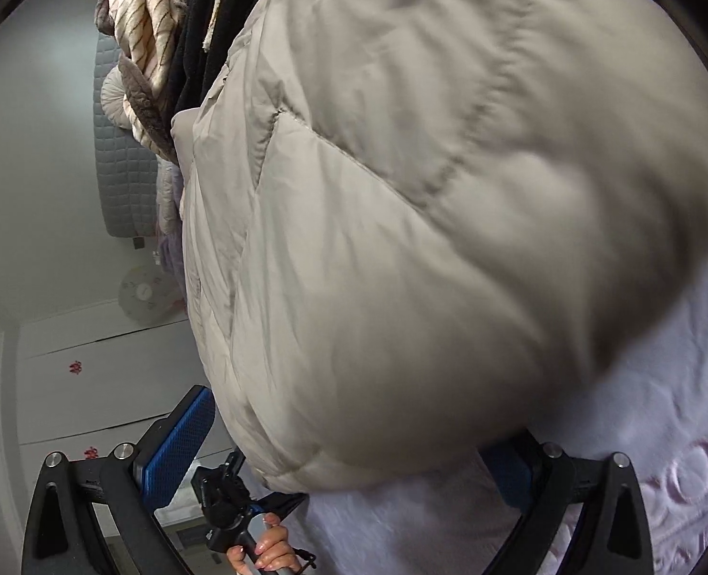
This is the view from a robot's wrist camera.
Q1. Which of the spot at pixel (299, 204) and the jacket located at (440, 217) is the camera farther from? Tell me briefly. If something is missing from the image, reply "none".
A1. The spot at pixel (299, 204) is further.

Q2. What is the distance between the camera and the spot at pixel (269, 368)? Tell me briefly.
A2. Around 91 millimetres.

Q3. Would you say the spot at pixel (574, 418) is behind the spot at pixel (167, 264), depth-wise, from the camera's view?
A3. no

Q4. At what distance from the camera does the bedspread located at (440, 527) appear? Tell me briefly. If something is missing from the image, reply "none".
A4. Roughly 147 millimetres.

